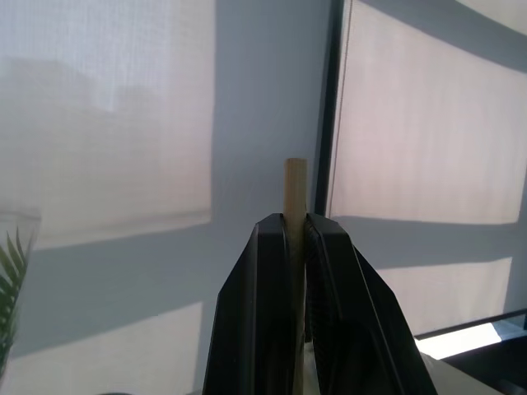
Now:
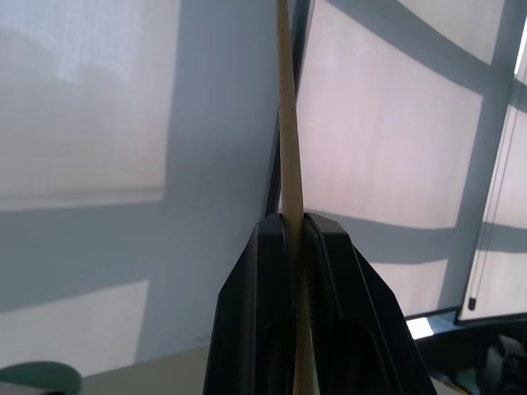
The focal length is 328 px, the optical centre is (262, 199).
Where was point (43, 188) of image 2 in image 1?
[98, 218]
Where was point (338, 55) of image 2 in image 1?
[376, 54]
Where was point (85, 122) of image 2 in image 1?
[132, 150]
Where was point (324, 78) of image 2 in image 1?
[364, 80]
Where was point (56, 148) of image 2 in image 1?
[107, 179]
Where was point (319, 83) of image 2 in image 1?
[358, 86]
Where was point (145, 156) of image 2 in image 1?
[190, 178]
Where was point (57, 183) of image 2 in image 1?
[110, 212]
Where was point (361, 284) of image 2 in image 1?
on the gripper
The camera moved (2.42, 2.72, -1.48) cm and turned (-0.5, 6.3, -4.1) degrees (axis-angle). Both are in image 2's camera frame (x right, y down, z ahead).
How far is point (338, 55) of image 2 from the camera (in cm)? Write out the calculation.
Match in image 1: (376, 54)
Lens distortion: small
With the camera's turn undone = (376, 54) rotated by (0.5, -6.3, 4.1) degrees = (347, 62)
Disparity in x = 347 − 338 = 9 px, too small to triangulate
Depth ≈ 90.7 cm
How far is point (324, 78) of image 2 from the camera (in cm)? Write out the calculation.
Match in image 1: (364, 80)
Lens distortion: small
With the camera's turn undone = (364, 80) rotated by (0.5, -6.3, 4.1) degrees = (334, 86)
Disparity in x = 334 − 324 = 10 px
Pixels from centre = 334 − 262 = 72 px
Depth = (focal length × move right − pixels from centre × move ahead) / disparity = (328 × 2.42 − 72 × (-1.48)) / 10 = (793.76 − (-106.56)) / 10 = 900.32 / 10 = 90.0 cm
